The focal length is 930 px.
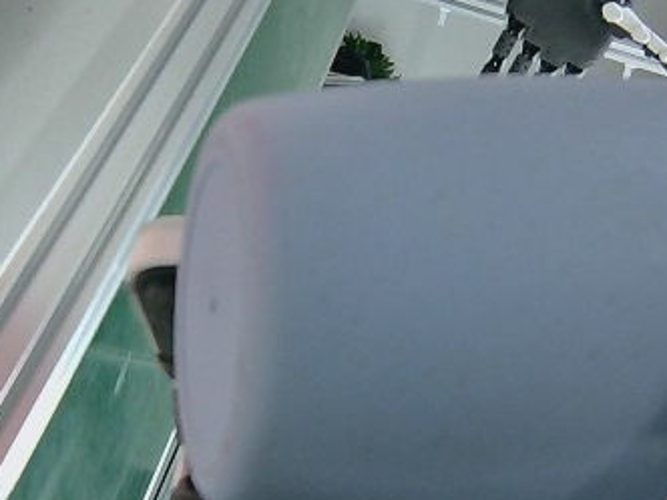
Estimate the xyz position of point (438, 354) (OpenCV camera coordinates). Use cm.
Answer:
(1.0, 1.0, 9.1)

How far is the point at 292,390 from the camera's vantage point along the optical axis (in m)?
0.094

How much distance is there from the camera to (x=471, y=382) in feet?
0.300

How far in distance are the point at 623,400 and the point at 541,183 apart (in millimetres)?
23

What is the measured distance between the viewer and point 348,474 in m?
0.097

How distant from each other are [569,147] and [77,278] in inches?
13.23

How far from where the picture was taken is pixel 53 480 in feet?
1.380

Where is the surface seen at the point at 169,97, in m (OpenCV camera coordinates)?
(-0.084, -0.078, 0.490)

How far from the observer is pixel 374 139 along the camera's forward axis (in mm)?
97

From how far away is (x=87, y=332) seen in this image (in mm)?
399

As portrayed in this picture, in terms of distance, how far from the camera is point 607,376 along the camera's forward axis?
0.091m

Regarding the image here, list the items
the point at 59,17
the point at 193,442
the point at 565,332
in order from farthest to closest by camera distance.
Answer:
the point at 59,17, the point at 193,442, the point at 565,332

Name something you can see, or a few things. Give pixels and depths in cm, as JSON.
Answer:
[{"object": "cup", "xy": [537, 324], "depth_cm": 9.1}]

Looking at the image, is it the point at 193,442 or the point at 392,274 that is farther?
the point at 193,442

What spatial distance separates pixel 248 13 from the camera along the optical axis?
1.839ft

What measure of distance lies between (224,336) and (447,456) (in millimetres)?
27

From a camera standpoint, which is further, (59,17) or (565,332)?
(59,17)

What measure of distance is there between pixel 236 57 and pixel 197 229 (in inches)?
17.17
